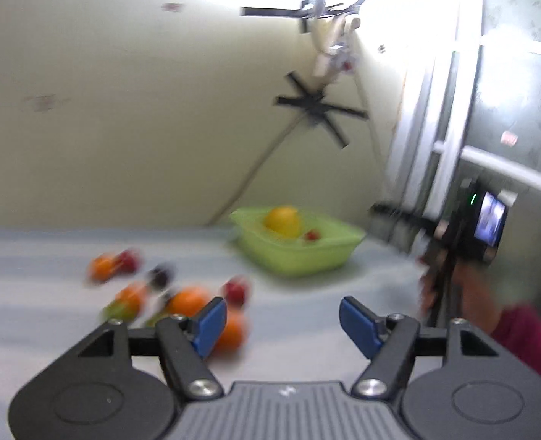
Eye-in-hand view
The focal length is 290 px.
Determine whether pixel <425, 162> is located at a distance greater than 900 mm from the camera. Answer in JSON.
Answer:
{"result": false}
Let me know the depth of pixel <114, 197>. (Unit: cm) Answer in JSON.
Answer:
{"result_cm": 44.7}
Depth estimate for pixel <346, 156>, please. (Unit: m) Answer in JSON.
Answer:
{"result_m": 0.621}
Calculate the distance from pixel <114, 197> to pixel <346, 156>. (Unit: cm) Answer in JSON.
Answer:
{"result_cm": 48.8}
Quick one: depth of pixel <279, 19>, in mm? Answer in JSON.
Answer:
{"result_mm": 440}
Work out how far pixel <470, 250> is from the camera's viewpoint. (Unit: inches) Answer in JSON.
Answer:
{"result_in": 10.3}
